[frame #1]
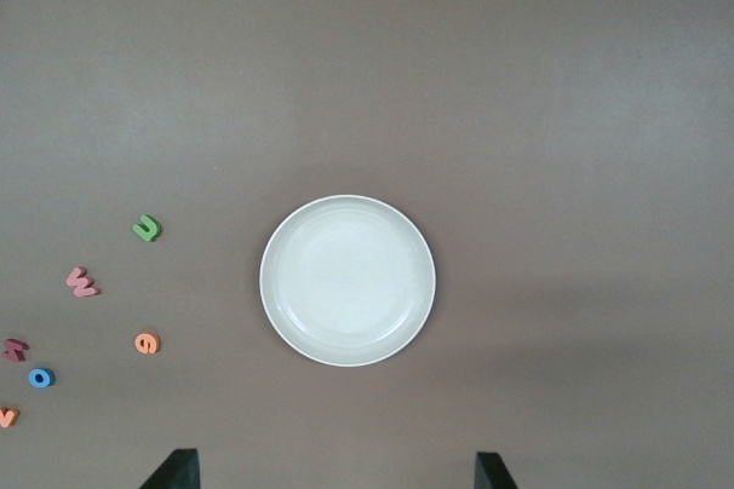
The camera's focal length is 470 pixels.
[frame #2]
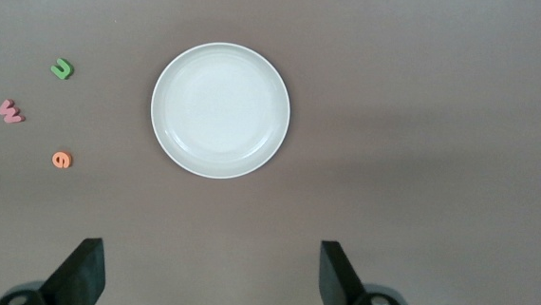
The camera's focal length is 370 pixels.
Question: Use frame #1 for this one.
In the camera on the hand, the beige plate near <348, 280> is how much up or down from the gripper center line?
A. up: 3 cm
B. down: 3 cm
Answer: A.

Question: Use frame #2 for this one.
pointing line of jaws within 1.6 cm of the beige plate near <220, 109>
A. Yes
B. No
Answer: B.

